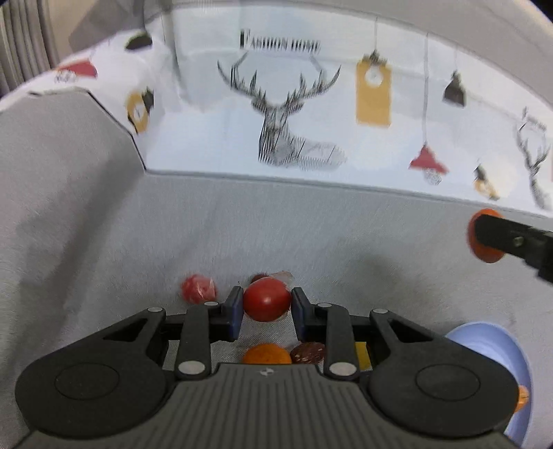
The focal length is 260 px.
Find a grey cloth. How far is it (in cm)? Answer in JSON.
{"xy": [138, 241], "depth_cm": 25.0}
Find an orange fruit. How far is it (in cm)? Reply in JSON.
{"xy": [266, 354], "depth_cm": 17.4}
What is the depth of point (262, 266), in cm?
24.8
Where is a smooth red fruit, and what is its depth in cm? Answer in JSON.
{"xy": [266, 299], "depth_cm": 13.8}
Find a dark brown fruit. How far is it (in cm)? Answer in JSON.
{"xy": [308, 353], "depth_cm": 18.7}
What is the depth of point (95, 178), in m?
0.201
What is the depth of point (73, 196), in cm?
17.3
